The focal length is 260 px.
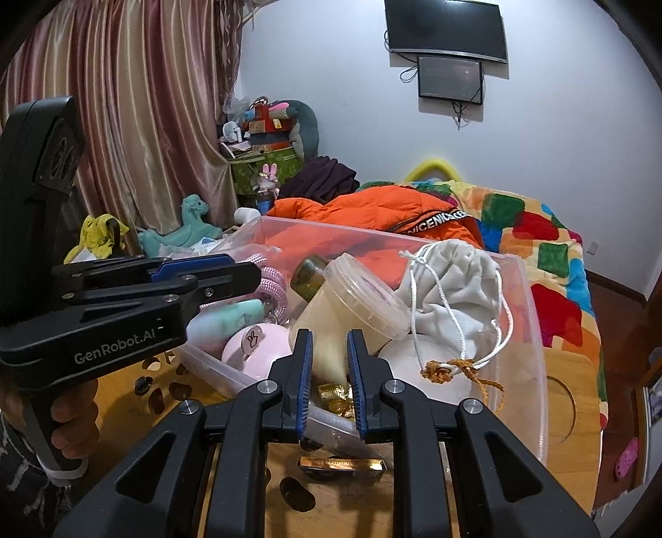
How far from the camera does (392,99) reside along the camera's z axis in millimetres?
1334

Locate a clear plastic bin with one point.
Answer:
(533, 314)

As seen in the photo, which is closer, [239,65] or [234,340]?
[234,340]

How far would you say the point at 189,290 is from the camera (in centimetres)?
10.0

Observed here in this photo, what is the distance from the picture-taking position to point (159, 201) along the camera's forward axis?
150.2 centimetres

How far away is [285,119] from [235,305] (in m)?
1.783

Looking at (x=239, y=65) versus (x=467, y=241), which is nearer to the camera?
(x=467, y=241)

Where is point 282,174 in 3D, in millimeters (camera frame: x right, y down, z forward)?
(-303, -691, 1655)

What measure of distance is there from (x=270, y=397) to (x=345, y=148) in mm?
1887

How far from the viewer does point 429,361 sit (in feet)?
0.442

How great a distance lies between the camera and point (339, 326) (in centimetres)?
14.7

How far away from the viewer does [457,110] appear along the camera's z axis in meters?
1.171

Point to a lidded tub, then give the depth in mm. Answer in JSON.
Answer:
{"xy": [352, 298], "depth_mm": 140}

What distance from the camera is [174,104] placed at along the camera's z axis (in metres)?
1.251

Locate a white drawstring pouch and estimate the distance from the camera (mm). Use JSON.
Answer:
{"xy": [450, 272], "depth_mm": 158}

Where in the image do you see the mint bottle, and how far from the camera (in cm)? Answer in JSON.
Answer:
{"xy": [232, 318], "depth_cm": 17.9}

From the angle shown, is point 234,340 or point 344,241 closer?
point 234,340

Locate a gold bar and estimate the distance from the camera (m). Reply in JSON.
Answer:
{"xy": [343, 463], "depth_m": 0.112}

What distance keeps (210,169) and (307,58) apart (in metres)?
1.118

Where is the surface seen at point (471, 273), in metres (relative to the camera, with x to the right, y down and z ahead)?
(0.096, -0.001, 0.150)

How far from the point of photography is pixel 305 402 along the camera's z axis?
0.075 m

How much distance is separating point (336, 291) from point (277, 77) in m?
2.149

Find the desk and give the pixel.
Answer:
(570, 385)
